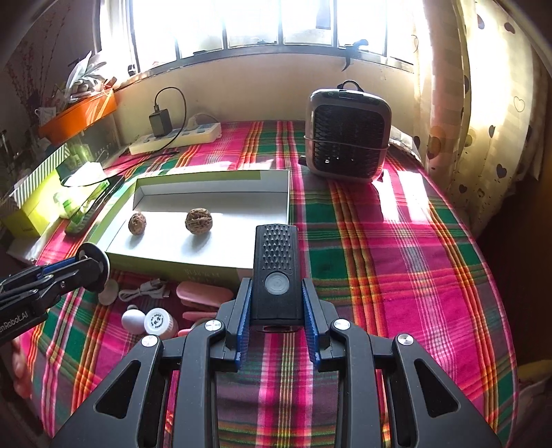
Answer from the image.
Query: Suppose the small white bottle located at (157, 322) gets towed away from the small fan heater located at (347, 134). Which side of the small white bottle located at (157, 322) is at the front, right or left?
Result: left
Query: With depth measured from the camera, does `depth(the small fan heater located at (347, 134)) > depth(the round button located at (277, 284))` hold?
Result: yes
Query: Stretching a string straight from the camera to each, which of the small white bottle located at (157, 322) or the small fan heater located at (347, 134) needs less string?
Result: the small white bottle
Query: Towing the round button located at (277, 284) and the pink clip located at (204, 293) away from the lens together, is the pink clip located at (204, 293) the trailing one?
Result: no
Query: If you push the small white bottle located at (157, 322) toward the centre of the photo, on which side of it are you, left or right?
Result: left
Query: If the photo were flipped upside down, which of the small fan heater located at (347, 134) or the small white bottle located at (157, 322) would end up nearer the top edge?
Result: the small white bottle
